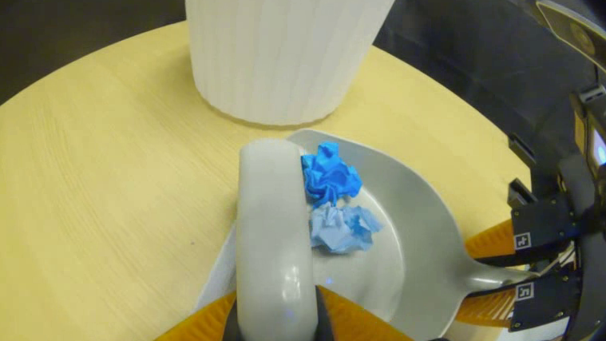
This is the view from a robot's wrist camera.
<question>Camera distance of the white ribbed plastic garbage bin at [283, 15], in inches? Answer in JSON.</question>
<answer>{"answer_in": 5.6}</answer>
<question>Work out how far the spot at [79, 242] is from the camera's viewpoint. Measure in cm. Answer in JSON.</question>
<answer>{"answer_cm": 13.9}</answer>
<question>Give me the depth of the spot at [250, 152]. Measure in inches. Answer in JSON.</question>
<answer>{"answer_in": 5.7}</answer>
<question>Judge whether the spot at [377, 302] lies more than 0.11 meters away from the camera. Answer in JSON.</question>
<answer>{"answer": true}</answer>
